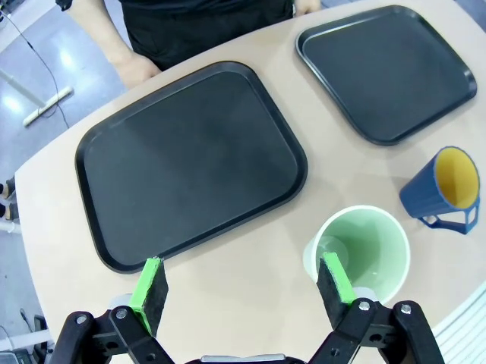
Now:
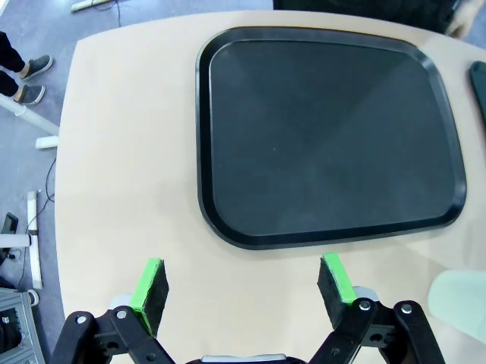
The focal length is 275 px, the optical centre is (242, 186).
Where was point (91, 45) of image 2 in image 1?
[21, 173]
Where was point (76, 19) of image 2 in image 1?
[31, 131]
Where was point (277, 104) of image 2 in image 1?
[127, 170]
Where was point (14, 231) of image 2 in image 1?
[45, 328]
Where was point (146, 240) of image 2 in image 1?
[82, 288]
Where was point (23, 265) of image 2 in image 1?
hidden
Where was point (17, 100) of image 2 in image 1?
[8, 218]
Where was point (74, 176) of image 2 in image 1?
[36, 262]
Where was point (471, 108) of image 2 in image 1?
[306, 80]
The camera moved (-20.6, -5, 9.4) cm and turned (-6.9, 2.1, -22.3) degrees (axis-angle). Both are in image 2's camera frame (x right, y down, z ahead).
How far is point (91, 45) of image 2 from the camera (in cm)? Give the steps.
Same point in image 1: (21, 173)
Lens distortion: too large to triangulate
Depth by eye ≈ 31.7 cm
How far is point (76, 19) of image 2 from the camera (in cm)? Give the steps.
Same point in image 1: (31, 131)
Lens distortion: too large to triangulate
Depth by eye ≈ 128.4 cm
